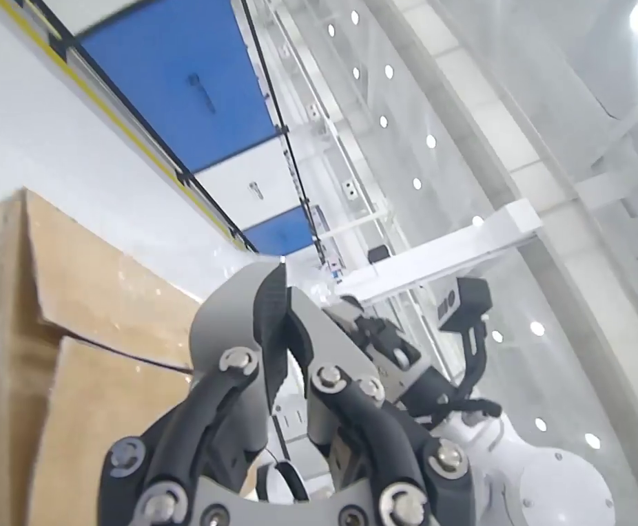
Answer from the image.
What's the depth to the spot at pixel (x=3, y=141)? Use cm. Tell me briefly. 114 cm.
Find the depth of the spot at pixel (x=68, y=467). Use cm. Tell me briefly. Estimated at 14 cm.
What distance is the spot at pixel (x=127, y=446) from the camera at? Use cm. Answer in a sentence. I'd say 7 cm.
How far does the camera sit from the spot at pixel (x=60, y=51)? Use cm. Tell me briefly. 179 cm from the camera.
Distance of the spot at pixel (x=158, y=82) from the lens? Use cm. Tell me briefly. Roughly 228 cm.
